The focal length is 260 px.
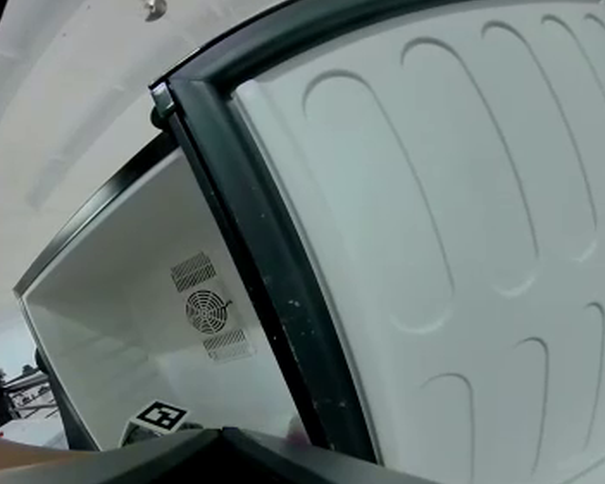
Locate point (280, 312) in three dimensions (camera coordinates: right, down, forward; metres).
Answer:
(-0.011, 0.039, 0.142)

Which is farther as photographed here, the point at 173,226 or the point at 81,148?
the point at 81,148

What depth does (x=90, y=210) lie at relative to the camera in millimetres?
222

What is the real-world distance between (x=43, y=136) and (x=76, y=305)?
365.4cm

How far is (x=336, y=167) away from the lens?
0.15 m

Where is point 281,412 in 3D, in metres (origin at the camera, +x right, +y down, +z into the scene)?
(-0.024, 0.315, 0.423)

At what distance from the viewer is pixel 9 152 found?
195.1 cm

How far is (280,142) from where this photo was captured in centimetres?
14.4

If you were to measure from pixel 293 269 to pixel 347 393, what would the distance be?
81 millimetres

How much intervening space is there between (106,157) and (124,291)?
404.4 centimetres

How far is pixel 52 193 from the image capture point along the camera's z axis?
3067 millimetres

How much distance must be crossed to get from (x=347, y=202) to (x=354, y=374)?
0.319 ft

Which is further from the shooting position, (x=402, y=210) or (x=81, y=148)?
(x=81, y=148)

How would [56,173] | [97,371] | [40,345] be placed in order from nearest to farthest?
[40,345] < [97,371] < [56,173]

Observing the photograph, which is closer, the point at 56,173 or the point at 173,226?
the point at 173,226

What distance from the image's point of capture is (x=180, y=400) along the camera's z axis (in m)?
0.47

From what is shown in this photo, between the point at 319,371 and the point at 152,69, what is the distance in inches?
149.35

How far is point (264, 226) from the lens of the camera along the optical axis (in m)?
0.14

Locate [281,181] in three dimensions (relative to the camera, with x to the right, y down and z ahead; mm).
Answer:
(-10, -32, 142)

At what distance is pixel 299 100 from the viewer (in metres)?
0.15

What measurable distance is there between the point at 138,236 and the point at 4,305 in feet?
15.87

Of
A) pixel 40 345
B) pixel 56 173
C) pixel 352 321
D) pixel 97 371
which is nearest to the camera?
pixel 352 321

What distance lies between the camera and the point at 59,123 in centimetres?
229.4
